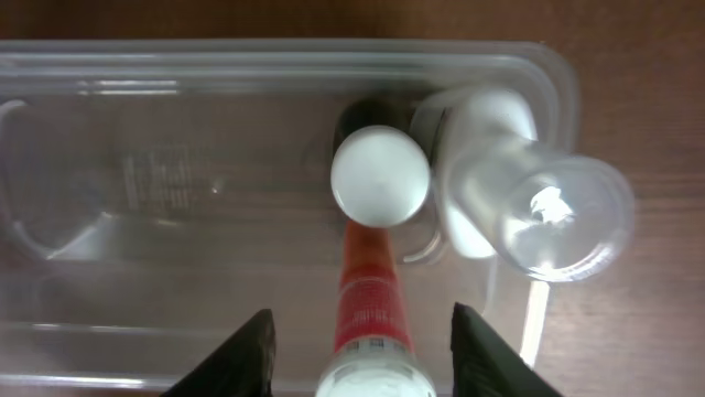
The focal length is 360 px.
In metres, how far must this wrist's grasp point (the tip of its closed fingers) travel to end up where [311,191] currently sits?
0.143

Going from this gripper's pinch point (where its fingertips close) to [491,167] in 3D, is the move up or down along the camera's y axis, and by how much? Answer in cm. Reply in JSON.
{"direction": "up", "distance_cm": 4.3}

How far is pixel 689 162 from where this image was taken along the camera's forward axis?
0.713 ft

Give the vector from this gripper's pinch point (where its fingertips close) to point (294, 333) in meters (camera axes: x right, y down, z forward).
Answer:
(-0.039, 0.063, 0.162)

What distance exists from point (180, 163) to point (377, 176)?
16.8 centimetres

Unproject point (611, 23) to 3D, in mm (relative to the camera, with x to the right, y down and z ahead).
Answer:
(148, -98, 199)

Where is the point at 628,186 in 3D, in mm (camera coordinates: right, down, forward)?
(175, -6, 221)

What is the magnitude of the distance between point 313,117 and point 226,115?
5.4 centimetres

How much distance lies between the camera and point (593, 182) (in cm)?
8.0

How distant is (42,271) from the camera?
0.252 metres

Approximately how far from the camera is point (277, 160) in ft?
0.742

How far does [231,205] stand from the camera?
235mm

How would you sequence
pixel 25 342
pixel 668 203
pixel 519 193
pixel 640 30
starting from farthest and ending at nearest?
1. pixel 25 342
2. pixel 668 203
3. pixel 640 30
4. pixel 519 193

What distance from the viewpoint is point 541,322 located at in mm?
248

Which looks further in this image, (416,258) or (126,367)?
(126,367)

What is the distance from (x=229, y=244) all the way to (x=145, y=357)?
0.386 ft

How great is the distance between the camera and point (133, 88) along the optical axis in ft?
0.714

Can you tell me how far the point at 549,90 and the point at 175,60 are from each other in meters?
0.223

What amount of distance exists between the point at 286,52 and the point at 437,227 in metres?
0.143

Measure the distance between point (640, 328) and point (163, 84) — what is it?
14.00 inches

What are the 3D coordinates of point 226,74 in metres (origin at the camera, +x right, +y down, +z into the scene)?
(-0.074, -0.074, 0.214)

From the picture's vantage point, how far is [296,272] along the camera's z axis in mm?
245

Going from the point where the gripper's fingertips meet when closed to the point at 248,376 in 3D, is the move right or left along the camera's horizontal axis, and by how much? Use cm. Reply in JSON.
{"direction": "left", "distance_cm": 1.7}

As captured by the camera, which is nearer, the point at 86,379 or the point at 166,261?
the point at 166,261

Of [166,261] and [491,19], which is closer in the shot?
[491,19]

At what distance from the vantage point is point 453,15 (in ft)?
0.661

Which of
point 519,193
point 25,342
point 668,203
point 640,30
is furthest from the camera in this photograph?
point 25,342
